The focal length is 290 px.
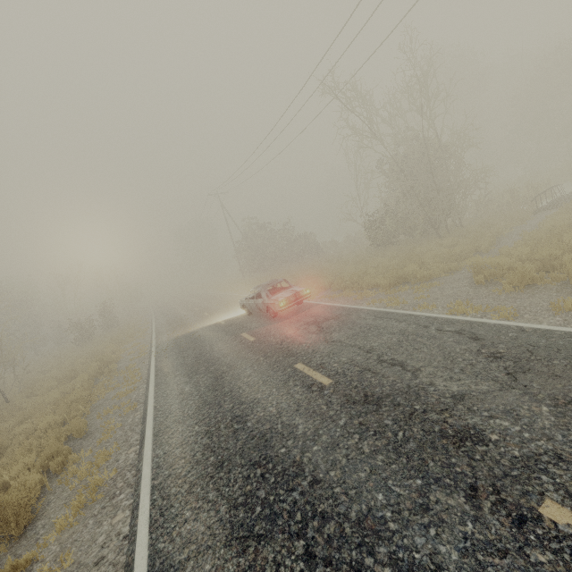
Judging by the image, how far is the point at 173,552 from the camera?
345 cm

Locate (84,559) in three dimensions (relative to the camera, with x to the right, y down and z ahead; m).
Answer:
(-2.83, 3.85, 4.02)

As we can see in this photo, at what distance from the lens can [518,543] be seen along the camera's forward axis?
2.36 meters

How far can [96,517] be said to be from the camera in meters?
4.74

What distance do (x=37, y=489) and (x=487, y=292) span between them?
11.8 m

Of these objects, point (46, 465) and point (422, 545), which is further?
point (46, 465)

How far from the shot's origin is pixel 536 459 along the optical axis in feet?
9.68

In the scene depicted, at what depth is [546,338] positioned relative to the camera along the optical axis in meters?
4.94

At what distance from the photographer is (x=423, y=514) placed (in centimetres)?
283

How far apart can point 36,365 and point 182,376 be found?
2401 centimetres

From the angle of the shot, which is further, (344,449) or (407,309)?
(407,309)

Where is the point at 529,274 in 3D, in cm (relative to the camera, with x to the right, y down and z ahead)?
(691, -32, 811)

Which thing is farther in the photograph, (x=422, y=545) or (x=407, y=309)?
(x=407, y=309)

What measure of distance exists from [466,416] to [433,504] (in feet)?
4.54

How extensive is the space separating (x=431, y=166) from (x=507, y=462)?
700 inches

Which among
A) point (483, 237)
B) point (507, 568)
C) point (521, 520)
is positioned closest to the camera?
point (507, 568)

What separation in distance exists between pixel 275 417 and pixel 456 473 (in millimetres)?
2989

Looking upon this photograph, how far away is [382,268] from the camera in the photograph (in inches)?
538

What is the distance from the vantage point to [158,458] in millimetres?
5473

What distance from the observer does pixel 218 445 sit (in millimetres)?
5109

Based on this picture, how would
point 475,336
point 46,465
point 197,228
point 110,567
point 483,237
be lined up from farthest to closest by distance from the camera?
1. point 197,228
2. point 483,237
3. point 46,465
4. point 475,336
5. point 110,567

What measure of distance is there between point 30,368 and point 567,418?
107 ft
